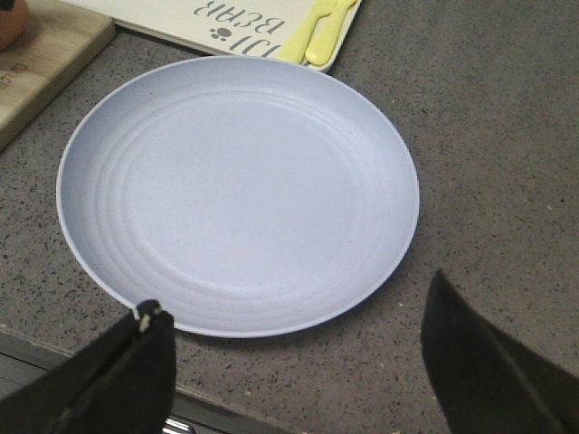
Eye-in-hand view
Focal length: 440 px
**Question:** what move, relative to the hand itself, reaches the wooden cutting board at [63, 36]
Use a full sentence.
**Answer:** Getting the fingertips onto the wooden cutting board at [63, 36] requires moving 18.9cm to the left, 7.2cm up and 29.8cm forward.

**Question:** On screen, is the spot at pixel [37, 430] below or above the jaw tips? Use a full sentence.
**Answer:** The spot at pixel [37, 430] appears below the jaw tips in the image.

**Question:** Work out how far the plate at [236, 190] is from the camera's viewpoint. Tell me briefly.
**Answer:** The camera's distance to the plate comes out to 31.3cm.

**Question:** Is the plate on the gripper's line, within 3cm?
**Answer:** nope

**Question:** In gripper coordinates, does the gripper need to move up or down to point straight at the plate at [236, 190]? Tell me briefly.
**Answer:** It's down.

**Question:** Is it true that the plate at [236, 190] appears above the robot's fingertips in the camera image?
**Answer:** Yep.

